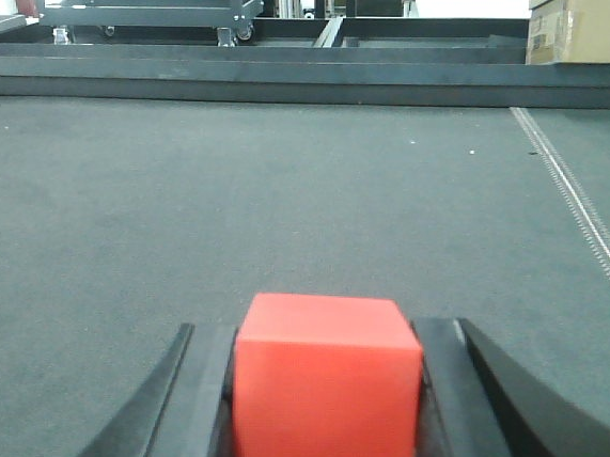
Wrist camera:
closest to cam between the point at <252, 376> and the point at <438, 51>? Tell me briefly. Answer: The point at <252, 376> is in front.
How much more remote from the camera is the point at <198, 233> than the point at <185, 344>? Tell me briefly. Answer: It's 53.3 centimeters farther away.
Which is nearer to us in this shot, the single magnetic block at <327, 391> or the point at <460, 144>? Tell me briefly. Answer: Going with the single magnetic block at <327, 391>.
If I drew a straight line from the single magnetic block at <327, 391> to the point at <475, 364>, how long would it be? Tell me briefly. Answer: 2.6 centimeters
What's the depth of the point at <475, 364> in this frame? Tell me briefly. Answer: Around 9.2 centimeters.
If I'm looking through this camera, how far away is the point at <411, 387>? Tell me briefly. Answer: Around 9.0 centimeters.
